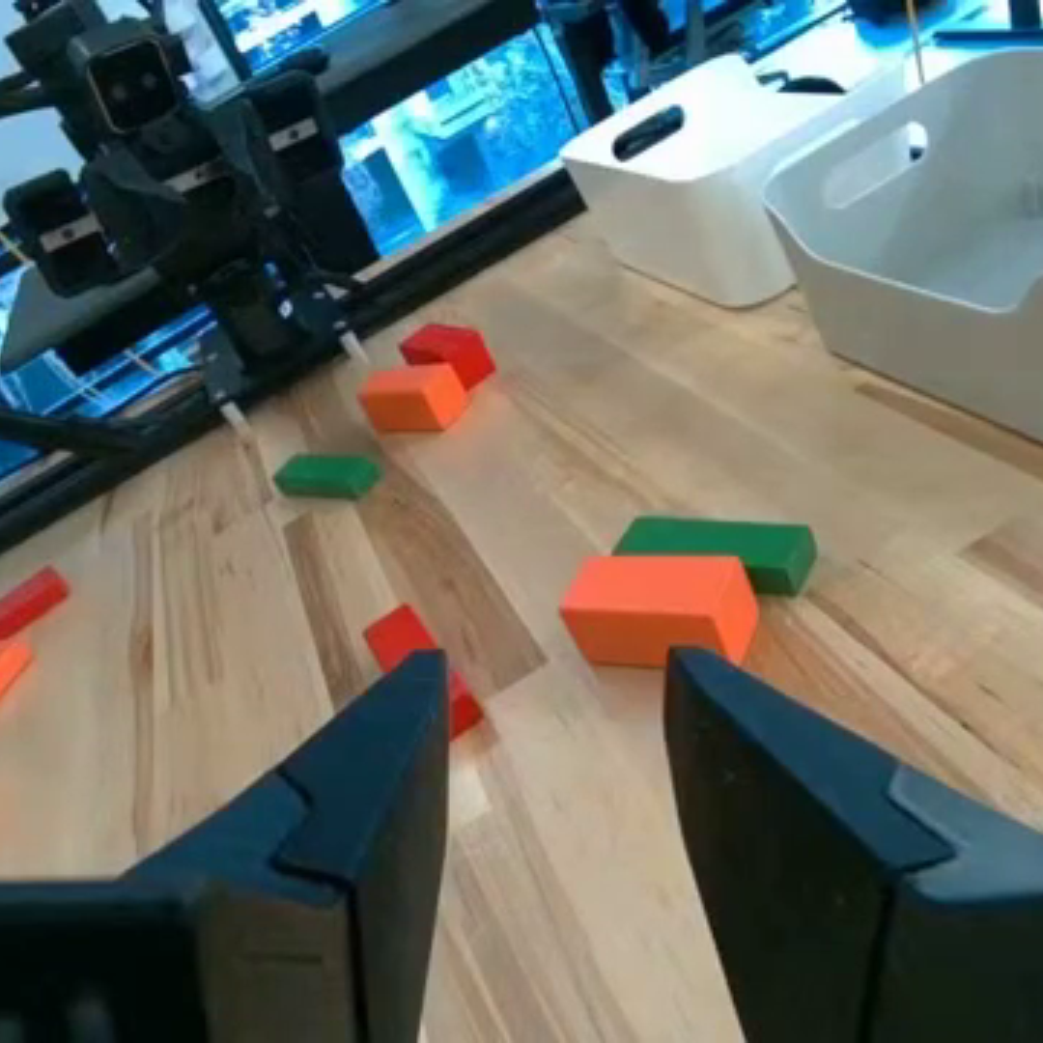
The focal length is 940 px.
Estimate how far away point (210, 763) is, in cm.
41.1
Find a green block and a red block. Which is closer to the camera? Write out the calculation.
Green block: at (772, 549), depth ≈ 34.0 cm
Red block: at (39, 592), depth ≈ 61.5 cm
Comparison: 34.0 < 61.5
Closer: green block
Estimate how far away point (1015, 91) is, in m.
0.423
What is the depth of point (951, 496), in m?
0.342
